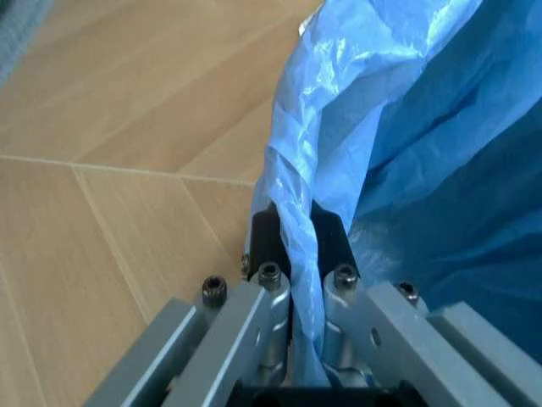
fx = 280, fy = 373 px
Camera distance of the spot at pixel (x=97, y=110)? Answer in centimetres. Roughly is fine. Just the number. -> 57
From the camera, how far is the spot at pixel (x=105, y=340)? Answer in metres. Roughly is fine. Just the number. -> 0.40
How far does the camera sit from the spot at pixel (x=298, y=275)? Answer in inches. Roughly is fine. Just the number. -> 4
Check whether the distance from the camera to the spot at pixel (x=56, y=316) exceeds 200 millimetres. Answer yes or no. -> Yes.
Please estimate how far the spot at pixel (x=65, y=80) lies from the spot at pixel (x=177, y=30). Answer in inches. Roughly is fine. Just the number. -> 10
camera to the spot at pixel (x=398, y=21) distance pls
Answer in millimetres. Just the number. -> 113
